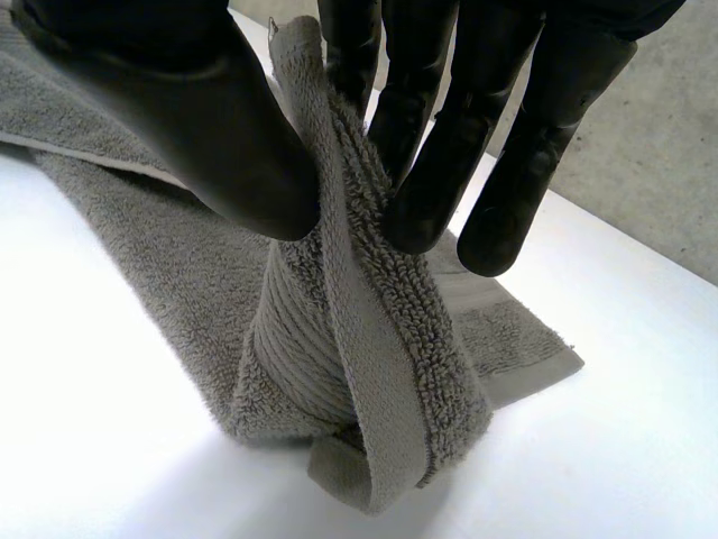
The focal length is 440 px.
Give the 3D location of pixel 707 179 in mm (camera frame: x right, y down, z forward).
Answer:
(424, -104, 526)

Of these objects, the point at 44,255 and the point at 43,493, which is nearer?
the point at 43,493

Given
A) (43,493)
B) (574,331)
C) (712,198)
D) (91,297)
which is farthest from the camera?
(712,198)

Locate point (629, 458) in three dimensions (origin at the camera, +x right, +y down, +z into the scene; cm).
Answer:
(15.9, 11.1, 25.3)

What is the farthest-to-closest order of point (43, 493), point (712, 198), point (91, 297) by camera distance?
point (712, 198) → point (91, 297) → point (43, 493)

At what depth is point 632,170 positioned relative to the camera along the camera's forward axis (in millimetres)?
571

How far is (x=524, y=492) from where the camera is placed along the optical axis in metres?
0.211

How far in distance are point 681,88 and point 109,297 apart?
2.068 feet

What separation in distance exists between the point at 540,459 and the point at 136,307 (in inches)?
8.68

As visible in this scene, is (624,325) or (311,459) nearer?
(311,459)

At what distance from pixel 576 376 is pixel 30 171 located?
37.5 cm

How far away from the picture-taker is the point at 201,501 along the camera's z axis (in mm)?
163

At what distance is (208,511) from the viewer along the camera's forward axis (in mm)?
160

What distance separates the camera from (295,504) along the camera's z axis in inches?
6.74

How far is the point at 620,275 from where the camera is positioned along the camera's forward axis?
47.3cm

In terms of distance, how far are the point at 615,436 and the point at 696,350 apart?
0.654 feet

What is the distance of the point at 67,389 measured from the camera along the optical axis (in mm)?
180

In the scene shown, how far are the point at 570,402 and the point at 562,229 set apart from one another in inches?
12.06

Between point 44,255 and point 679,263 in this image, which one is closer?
point 44,255

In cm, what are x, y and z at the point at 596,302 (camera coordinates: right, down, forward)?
(22.0, 3.4, 40.1)

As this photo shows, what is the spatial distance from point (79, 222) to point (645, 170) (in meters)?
0.622

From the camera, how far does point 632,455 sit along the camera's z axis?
0.839 ft

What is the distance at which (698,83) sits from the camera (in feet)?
1.662
